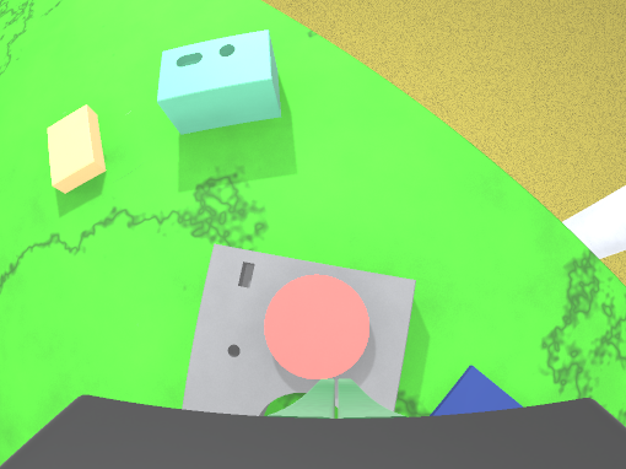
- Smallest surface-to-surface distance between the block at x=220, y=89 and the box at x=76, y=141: 6.0 cm
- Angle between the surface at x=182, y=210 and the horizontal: 0 degrees
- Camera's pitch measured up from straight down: 15 degrees
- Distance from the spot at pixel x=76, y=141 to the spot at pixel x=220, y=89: 11.6 cm
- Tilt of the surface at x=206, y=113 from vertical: 0 degrees
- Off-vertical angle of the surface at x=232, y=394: 90 degrees
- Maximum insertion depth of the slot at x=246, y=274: 0.8 cm
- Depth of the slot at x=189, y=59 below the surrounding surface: 0.7 cm
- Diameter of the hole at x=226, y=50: 1.0 cm
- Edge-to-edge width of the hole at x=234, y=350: 0.7 cm
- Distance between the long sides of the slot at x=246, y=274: 0.6 cm
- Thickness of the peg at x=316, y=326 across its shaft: 5.0 cm
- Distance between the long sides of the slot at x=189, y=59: 0.9 cm
